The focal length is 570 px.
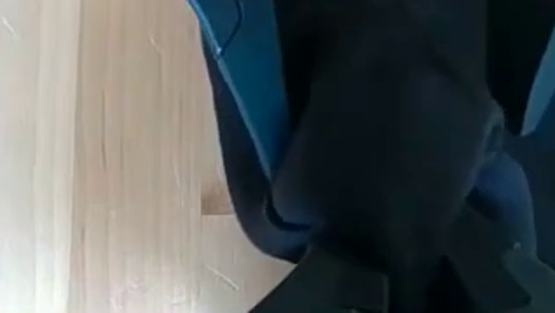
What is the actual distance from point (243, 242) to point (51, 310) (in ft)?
0.241

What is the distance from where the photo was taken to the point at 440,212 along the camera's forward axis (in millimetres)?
86

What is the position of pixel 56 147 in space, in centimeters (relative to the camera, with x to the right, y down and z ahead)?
(-7.9, -0.4, 21.5)

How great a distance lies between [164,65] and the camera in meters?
0.225

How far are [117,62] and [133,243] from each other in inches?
2.73

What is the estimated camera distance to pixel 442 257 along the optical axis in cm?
7.3

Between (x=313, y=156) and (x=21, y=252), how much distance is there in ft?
0.499

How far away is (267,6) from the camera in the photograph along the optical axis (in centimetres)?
9.4

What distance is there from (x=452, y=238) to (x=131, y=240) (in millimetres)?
170

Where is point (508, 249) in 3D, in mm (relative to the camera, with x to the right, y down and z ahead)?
(30, 12, 72)

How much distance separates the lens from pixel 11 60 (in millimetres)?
209

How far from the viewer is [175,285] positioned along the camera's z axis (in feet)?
0.757

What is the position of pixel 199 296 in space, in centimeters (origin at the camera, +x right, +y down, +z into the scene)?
(-3.0, 5.5, 23.4)

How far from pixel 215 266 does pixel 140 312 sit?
0.032 metres

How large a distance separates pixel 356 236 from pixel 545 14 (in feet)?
0.247

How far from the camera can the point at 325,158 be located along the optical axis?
101 mm

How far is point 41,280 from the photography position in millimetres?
216

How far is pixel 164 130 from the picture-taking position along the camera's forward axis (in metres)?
0.227
